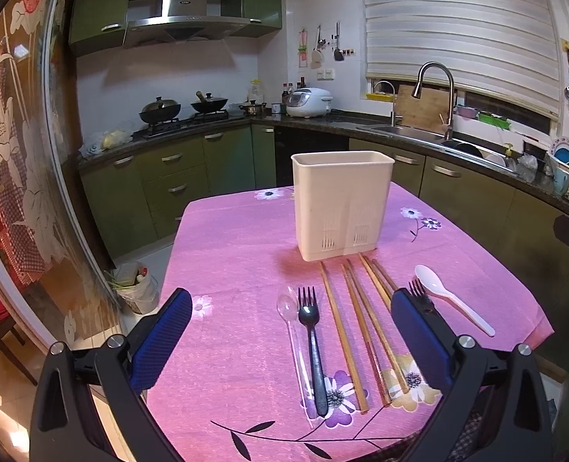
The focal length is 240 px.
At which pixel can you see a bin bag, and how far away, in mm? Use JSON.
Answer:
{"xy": [135, 288], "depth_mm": 1026}

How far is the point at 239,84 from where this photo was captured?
197.5 centimetres

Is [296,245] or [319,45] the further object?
[319,45]

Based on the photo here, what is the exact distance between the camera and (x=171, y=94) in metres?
1.63

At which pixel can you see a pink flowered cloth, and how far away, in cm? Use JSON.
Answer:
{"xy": [231, 265], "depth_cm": 37.6}

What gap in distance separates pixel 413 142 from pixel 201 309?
0.97 meters

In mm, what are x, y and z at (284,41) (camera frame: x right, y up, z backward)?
(-15, 1665, -1638)

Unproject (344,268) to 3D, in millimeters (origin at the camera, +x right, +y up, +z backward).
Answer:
(92, -58, -356)

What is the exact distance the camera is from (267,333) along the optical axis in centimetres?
26.6

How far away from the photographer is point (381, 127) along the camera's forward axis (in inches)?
45.77

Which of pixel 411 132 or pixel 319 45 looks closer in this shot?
pixel 411 132

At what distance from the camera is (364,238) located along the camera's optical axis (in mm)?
373

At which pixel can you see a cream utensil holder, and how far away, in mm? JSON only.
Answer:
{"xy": [342, 204], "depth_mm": 329}

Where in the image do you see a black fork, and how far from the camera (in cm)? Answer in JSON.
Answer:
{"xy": [312, 353], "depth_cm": 24.1}

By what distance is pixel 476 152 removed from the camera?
85.6 centimetres

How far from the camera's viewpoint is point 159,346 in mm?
77

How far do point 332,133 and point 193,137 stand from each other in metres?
0.91

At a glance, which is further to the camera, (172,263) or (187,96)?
(187,96)

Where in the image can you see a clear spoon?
(291,328)

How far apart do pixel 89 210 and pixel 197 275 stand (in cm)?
136.8

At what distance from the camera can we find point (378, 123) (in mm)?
1359

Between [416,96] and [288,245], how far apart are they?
1.09 meters
